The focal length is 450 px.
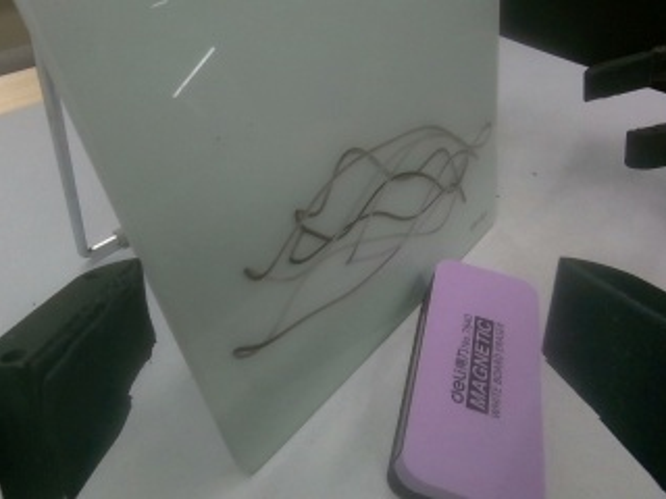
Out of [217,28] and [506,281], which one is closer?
[217,28]

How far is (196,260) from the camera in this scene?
128mm

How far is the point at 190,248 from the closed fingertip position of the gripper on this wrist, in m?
0.045

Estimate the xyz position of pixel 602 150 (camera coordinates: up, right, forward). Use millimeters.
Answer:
(79, 214, 374)

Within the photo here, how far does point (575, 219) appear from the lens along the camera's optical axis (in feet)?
1.011

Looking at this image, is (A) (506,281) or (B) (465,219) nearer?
(A) (506,281)

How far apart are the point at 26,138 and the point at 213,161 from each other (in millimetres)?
256

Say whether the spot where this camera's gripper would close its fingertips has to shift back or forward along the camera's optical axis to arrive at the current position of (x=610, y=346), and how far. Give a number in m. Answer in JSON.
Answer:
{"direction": "back", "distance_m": 0.034}

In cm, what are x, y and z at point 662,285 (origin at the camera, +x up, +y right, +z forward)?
(-2.1, 19.1, 27.5)

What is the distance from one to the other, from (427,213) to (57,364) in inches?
7.42

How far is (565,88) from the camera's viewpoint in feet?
1.466

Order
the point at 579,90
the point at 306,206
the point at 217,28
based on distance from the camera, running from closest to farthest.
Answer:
the point at 217,28, the point at 306,206, the point at 579,90

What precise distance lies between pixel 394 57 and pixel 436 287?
103mm

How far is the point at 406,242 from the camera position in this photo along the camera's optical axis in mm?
216

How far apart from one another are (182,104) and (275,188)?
42mm

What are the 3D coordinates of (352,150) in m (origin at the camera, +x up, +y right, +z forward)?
(0.037, 0.007, 0.170)

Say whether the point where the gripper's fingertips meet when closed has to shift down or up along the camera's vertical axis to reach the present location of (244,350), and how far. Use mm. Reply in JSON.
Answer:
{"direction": "down", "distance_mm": 28}

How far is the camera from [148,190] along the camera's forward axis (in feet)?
0.368

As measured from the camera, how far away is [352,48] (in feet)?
0.517

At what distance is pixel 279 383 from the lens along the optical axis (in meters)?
0.171

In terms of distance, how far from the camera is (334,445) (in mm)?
184

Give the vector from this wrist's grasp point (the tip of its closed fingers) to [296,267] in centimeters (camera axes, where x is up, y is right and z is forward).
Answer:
(0.0, -1.6, 4.9)

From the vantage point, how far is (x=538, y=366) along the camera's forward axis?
192 millimetres

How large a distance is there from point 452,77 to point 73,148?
0.248 metres

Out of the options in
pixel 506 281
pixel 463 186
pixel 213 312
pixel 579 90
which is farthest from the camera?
pixel 579 90

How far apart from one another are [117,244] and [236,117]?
14.7 centimetres
